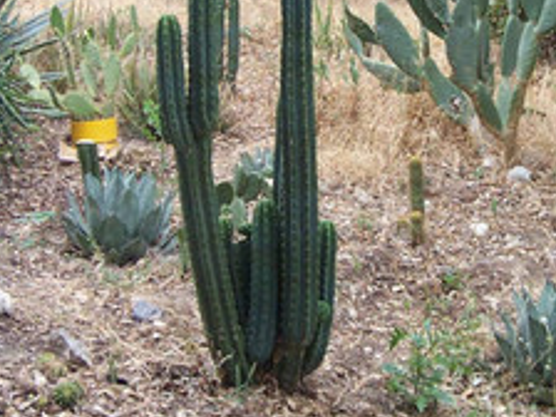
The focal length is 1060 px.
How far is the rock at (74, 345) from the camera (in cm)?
288.5
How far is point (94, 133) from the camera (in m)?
5.11
